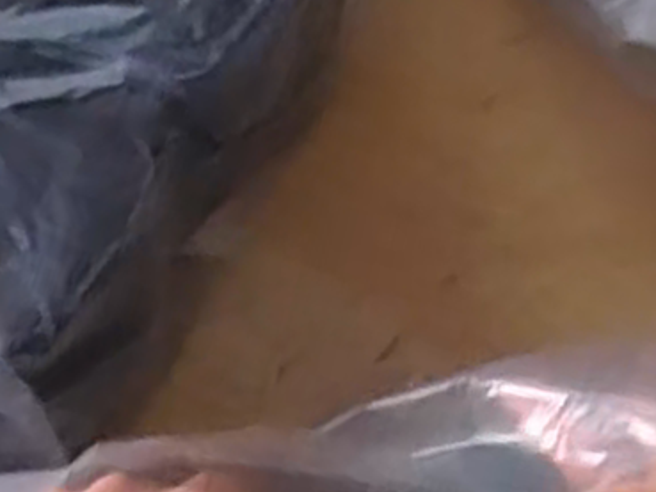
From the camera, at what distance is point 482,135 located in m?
0.539

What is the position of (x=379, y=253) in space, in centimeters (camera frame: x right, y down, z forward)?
(2.1, 0.3, 53.4)

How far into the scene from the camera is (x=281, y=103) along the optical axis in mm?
490

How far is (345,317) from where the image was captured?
0.527 metres

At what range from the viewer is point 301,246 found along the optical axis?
538 mm

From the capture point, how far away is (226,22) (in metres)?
0.421

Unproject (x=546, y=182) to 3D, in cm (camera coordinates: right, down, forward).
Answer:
(8.8, -2.6, 52.7)

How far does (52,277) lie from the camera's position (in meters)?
0.410

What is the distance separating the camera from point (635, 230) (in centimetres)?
50.7

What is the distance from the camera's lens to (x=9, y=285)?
404 mm

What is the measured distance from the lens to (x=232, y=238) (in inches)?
21.17

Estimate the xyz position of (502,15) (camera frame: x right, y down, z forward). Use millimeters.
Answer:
(72, -95, 542)
